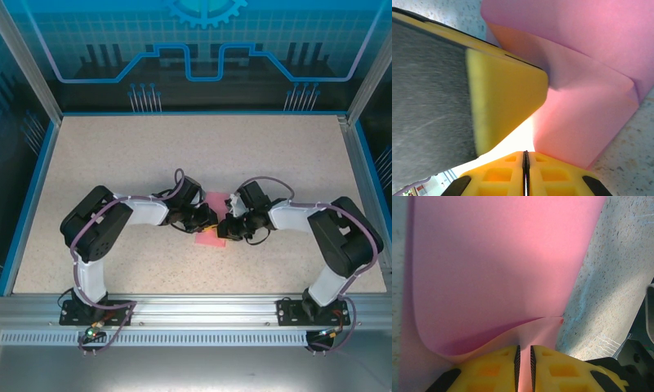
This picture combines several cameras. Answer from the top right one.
Up or down, going by the wrist camera, to point the end effector at the folded paper at (588, 122)?
Up.
So how far away from us is the folded paper at (588, 122) in this picture? Use centimeters. No need to be exact.
7 cm.
Could you tell me how far to the left or right the folded paper at (588, 122) is from the fingers? Use centimeters. No need to be exact.
3 cm to the right.
